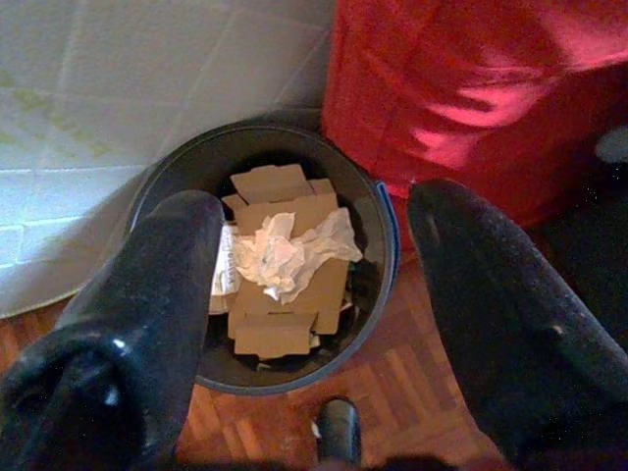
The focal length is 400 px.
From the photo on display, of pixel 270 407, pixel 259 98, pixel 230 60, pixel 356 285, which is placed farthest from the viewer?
pixel 270 407

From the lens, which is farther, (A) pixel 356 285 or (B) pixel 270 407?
(B) pixel 270 407

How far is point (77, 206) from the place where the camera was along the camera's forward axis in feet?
1.517

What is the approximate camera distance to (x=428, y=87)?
9.74 inches

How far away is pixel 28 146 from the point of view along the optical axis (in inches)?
13.39

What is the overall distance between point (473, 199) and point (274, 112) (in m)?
0.410

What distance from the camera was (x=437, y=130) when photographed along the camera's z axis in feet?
0.991

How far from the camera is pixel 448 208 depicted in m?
0.082

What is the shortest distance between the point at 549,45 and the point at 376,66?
0.101 metres

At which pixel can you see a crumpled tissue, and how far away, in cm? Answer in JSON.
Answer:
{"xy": [290, 251], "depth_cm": 54.7}

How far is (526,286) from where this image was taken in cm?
6.1

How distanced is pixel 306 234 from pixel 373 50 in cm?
31.8

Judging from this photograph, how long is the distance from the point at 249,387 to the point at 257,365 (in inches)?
2.53

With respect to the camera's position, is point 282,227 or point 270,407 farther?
point 270,407

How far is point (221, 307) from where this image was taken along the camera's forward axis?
53.9cm

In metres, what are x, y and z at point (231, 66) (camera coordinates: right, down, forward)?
(-0.073, -0.151, 0.358)

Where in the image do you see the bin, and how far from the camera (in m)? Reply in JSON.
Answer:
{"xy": [379, 244], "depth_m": 0.437}

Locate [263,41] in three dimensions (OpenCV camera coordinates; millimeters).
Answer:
(-43, -168, 347)

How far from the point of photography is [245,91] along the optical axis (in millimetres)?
402
